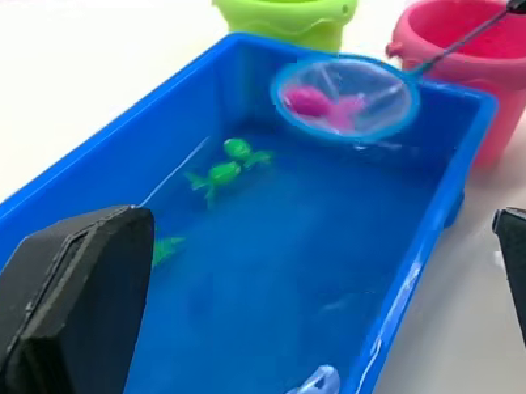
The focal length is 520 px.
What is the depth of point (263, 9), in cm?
35.9
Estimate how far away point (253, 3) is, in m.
0.36
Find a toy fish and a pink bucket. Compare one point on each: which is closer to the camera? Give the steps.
Toy fish: at (237, 147), depth ≈ 36.9 cm
Pink bucket: at (520, 67), depth ≈ 30.1 cm
Comparison: 30.1 < 36.9
Answer: pink bucket
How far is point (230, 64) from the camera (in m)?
0.35
